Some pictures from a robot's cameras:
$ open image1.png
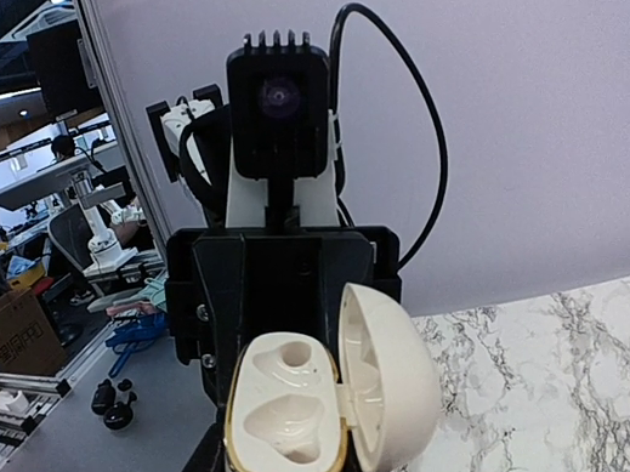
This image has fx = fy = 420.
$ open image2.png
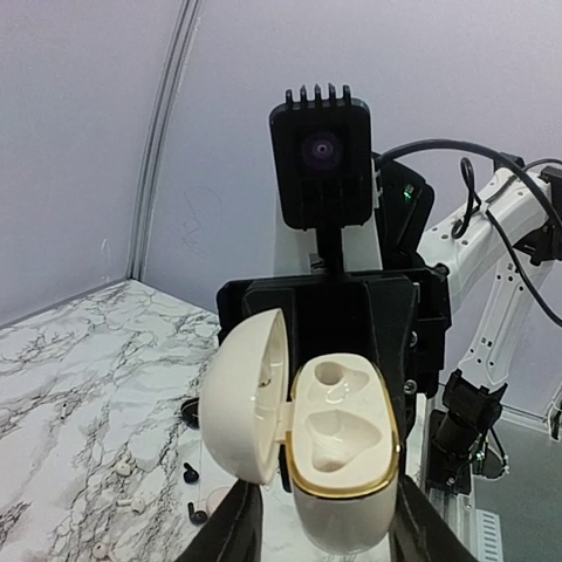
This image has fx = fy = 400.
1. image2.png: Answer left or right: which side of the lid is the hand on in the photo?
right
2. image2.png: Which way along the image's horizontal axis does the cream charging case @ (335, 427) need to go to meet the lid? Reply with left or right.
left
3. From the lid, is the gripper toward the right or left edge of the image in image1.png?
left
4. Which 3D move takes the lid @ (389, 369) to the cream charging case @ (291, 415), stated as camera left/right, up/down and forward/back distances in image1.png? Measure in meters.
left 0.018 metres, down 0.012 metres, forward 0.007 metres
